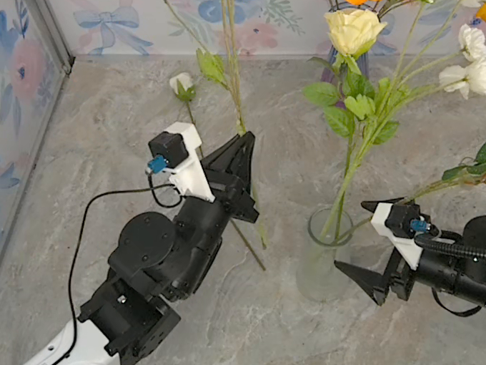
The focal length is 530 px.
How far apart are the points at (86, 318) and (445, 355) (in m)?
0.563
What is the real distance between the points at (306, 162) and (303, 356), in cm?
36.3
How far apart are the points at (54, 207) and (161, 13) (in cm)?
46.1
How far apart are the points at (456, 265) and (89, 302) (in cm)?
43.1
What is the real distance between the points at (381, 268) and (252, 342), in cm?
24.9
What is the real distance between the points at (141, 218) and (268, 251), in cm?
45.1
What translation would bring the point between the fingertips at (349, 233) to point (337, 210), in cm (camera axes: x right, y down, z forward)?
-1.4, -2.9, 1.8
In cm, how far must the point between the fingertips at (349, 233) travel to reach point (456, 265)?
14.9
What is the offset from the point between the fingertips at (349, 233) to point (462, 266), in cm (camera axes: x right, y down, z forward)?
12.2, 1.5, -11.0
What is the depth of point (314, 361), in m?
0.828
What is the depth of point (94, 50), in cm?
125.7
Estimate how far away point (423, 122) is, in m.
1.124
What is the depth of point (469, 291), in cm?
64.9
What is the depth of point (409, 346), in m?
0.844
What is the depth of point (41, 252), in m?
0.939
